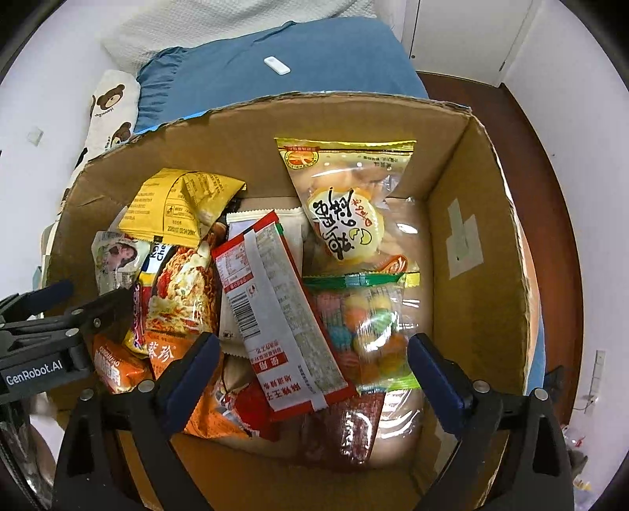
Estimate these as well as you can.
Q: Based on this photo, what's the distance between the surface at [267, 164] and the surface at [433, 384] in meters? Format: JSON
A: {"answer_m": 0.176}
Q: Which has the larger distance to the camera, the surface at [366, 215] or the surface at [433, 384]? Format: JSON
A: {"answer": "surface at [366, 215]"}
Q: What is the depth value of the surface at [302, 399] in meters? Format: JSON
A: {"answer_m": 0.140}
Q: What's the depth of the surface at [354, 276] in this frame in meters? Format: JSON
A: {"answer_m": 0.164}
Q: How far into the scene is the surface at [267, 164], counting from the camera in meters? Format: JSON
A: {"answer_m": 0.172}
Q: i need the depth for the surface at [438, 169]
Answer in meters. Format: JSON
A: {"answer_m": 0.154}
